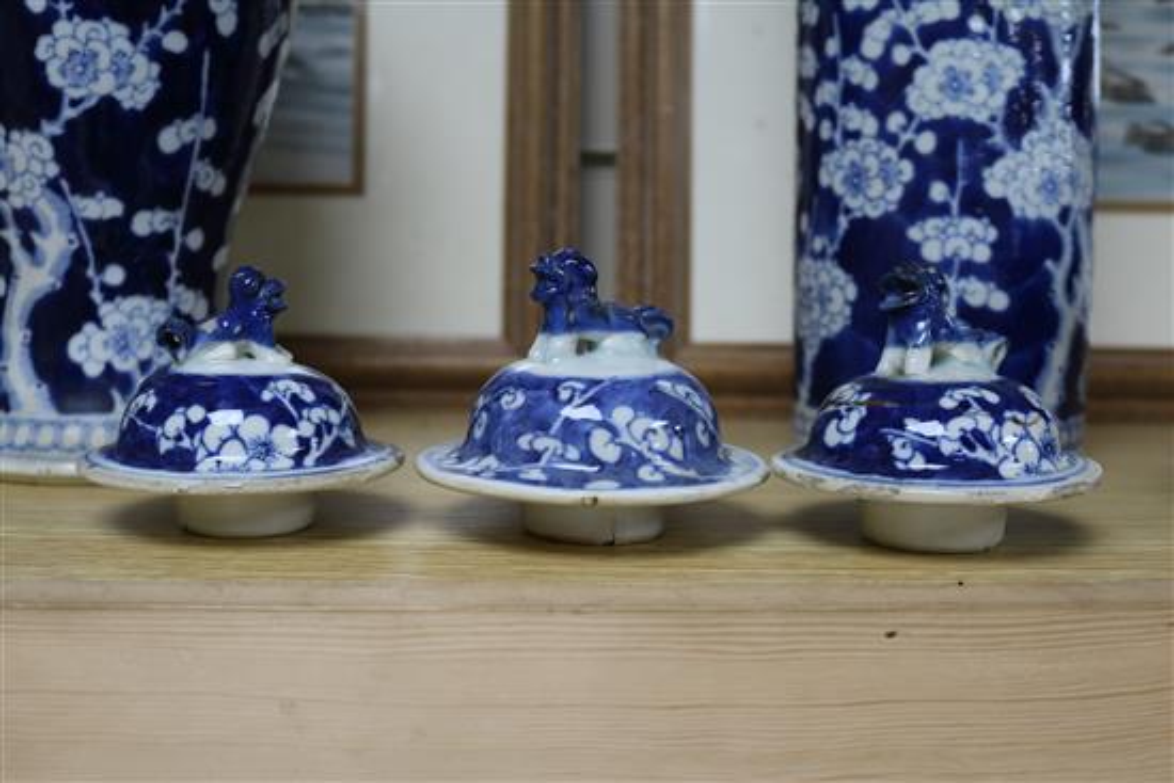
Report the point-to-point distance between the foo dog finial at (588, 314) and the porcelain foot ring at (933, 525). Give it in cm.
13 cm
What's the span of the porcelain foot ring at (933, 525) along its longest direction, in cm?
5 cm
The porcelain lid finial at (931, 331) — real length, in cm?
5 cm
